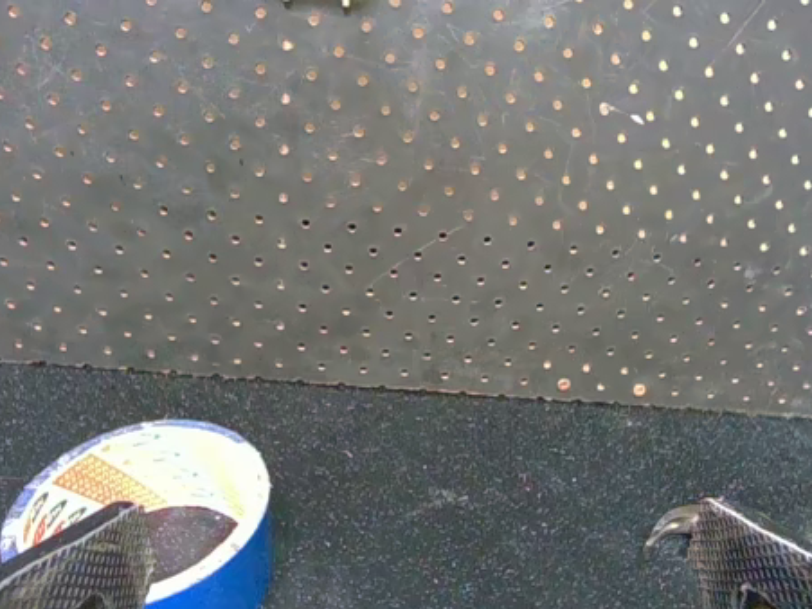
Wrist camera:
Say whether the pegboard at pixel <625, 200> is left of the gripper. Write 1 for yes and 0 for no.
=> 0
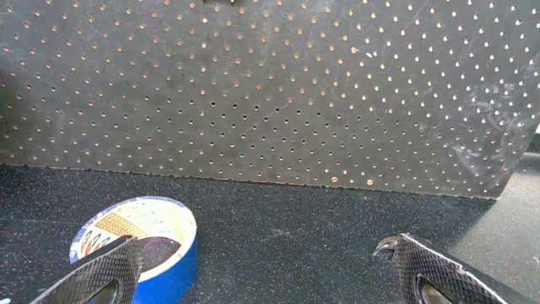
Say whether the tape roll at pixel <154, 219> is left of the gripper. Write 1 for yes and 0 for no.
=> 1
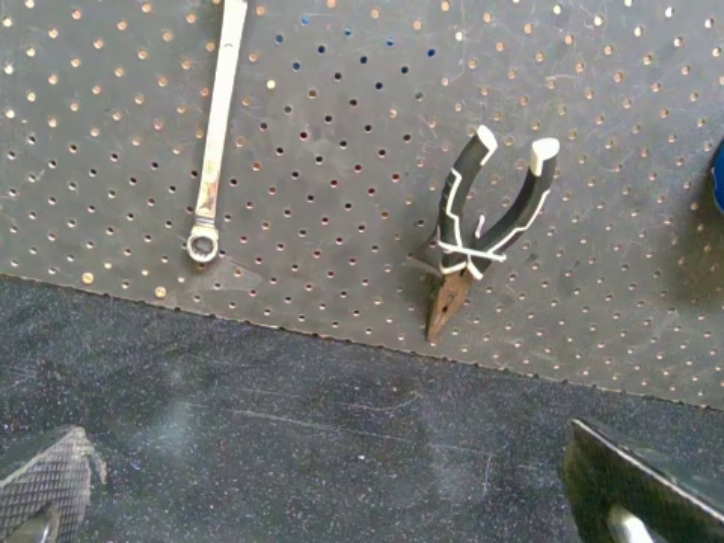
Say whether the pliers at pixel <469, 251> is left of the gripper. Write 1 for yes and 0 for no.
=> 0
